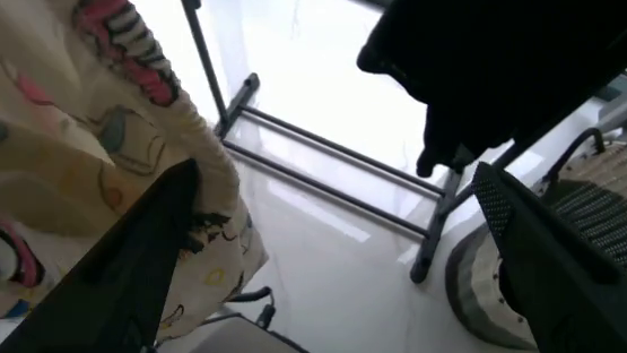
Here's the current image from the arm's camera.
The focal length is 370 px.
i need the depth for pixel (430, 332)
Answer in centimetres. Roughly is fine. 99
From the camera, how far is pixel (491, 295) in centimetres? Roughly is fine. 66
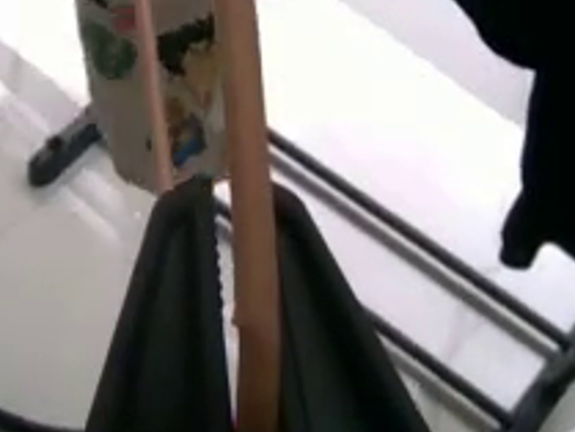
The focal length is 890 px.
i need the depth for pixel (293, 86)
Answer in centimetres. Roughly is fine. 143
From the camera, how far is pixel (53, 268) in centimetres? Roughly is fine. 120
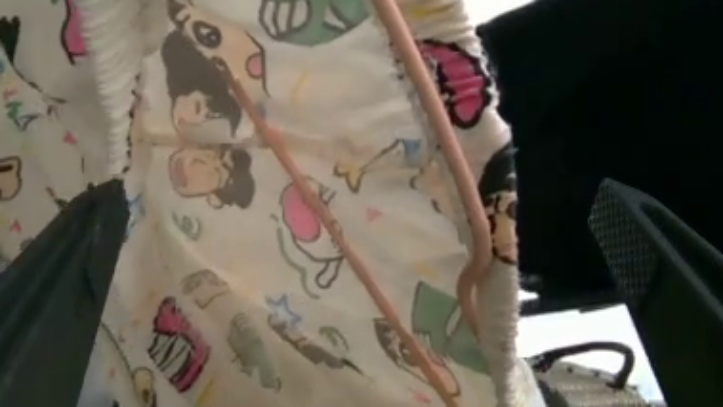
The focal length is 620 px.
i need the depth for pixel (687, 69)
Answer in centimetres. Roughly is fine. 54
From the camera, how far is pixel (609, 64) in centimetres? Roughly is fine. 57
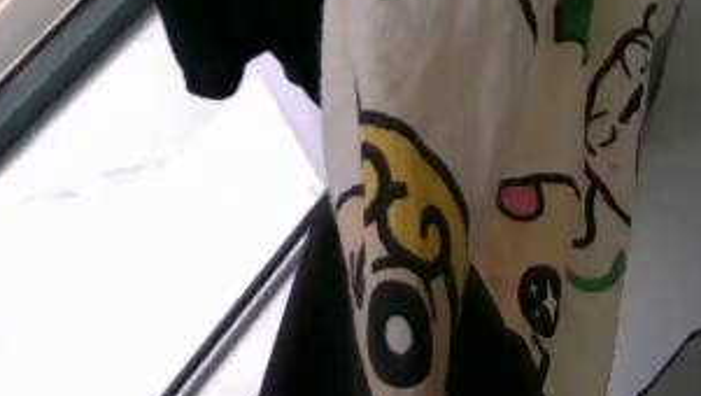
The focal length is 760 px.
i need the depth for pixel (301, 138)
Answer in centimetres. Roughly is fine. 138
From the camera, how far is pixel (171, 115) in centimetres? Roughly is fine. 150
